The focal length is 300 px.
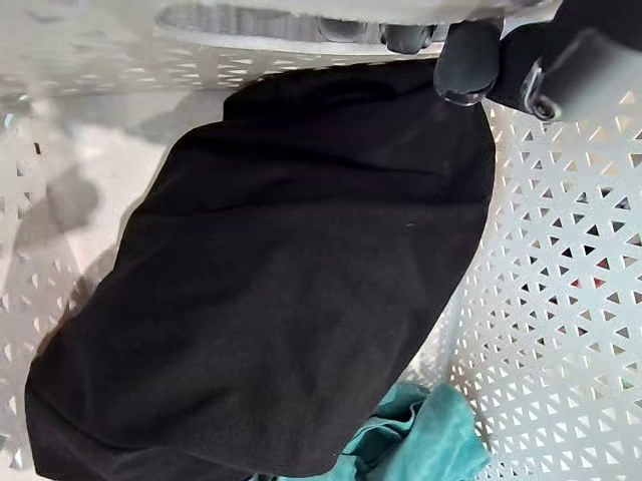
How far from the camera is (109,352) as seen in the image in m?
0.064

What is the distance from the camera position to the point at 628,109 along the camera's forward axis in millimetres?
126

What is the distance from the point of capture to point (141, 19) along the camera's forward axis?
0.121 feet
